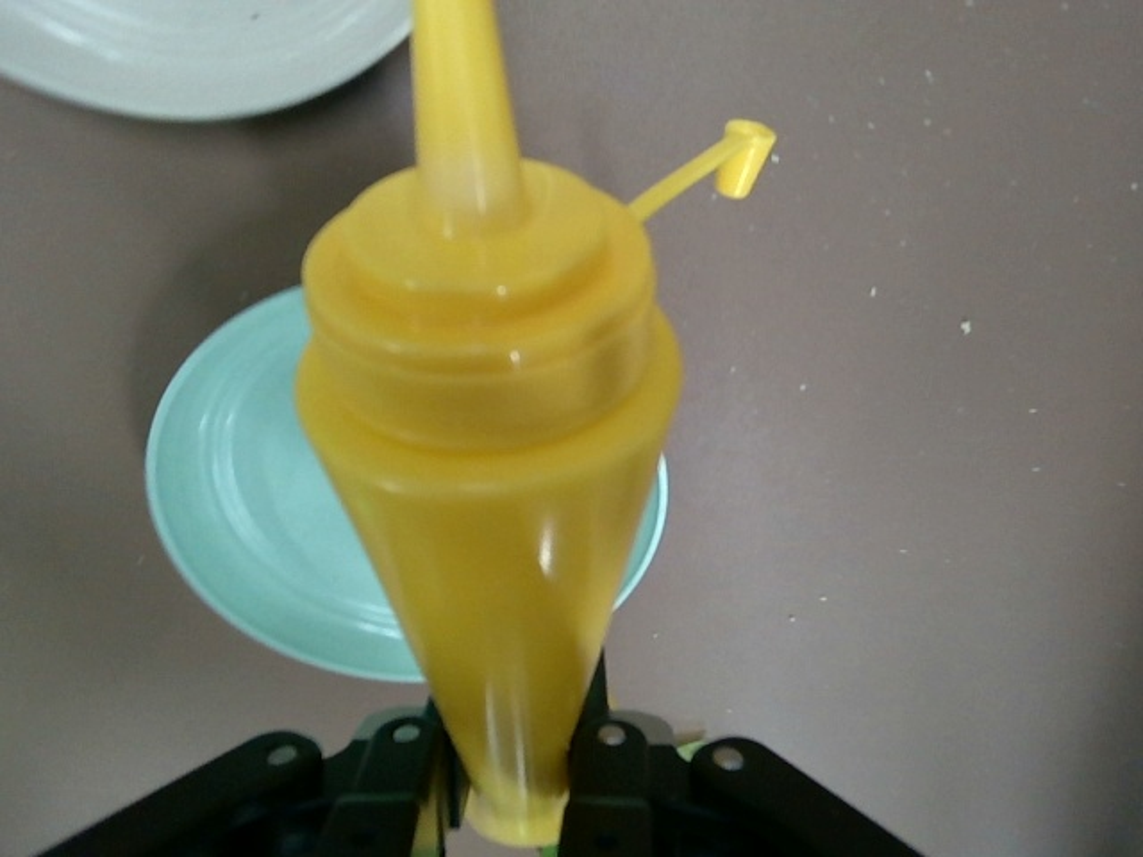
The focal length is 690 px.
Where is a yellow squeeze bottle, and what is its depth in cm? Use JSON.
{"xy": [490, 370], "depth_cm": 5.9}
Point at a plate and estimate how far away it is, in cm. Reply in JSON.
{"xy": [256, 531], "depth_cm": 29.1}
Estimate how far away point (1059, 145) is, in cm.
24.5
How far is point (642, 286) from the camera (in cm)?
6.8
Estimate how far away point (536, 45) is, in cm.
21.4
